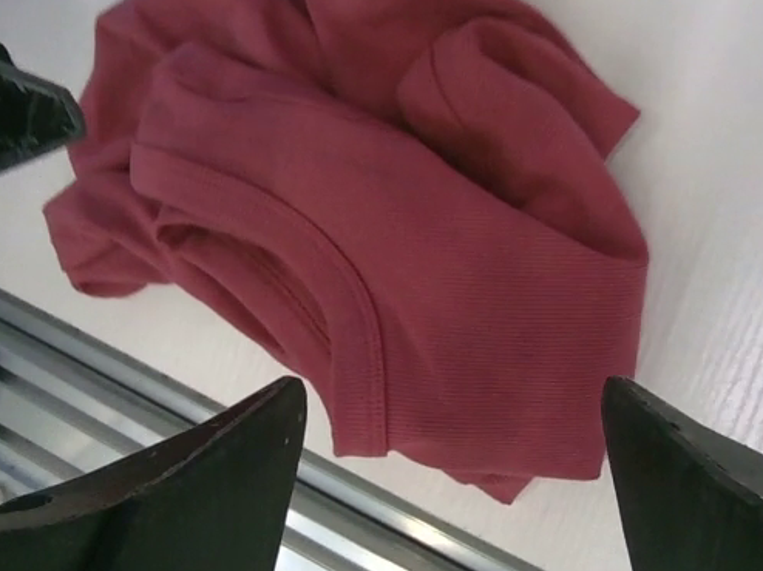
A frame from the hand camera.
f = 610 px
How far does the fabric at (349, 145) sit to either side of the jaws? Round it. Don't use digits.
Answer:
Four centimetres left
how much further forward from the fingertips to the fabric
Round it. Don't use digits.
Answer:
Eleven centimetres
